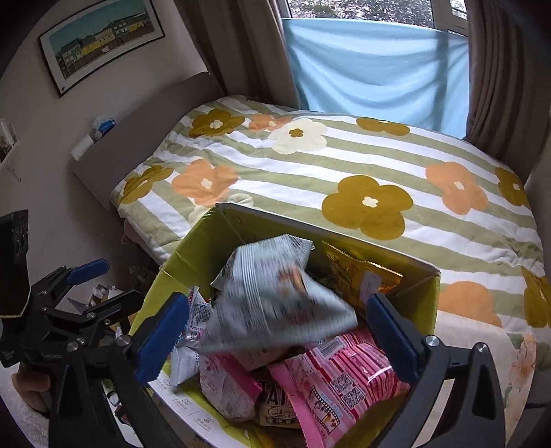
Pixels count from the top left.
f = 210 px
- Give me the range from the camera to the spot at (451, 283). (Unit: millimeters)
- 372mm
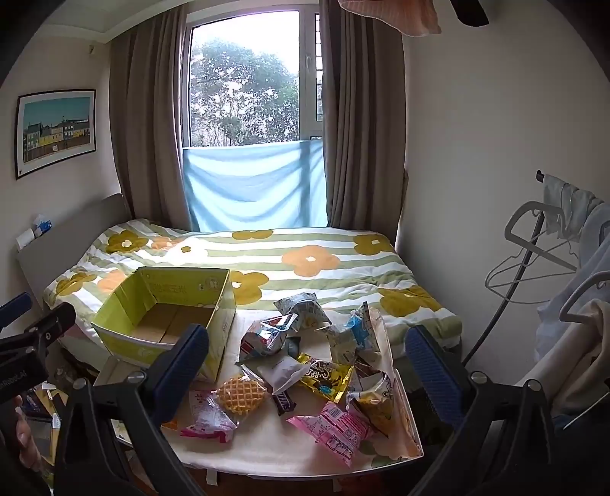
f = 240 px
- Give me the range from the camera to the spot at (389, 256). (Unit: millimeters)
- 1164mm
